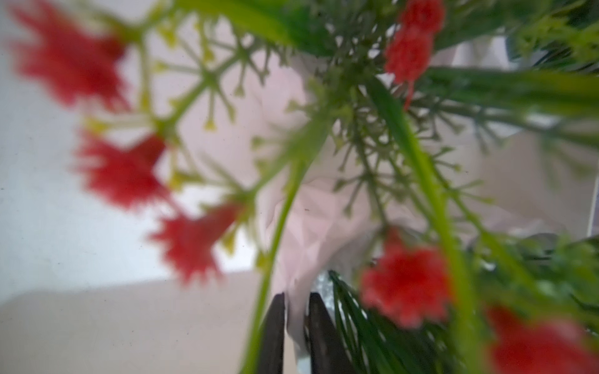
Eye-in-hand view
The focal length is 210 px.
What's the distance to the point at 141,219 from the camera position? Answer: 0.137 m
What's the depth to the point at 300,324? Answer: 0.083 m
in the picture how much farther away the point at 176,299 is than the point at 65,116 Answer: 0.028 m
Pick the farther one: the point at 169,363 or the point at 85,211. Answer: The point at 169,363
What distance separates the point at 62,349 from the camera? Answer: 0.135 m
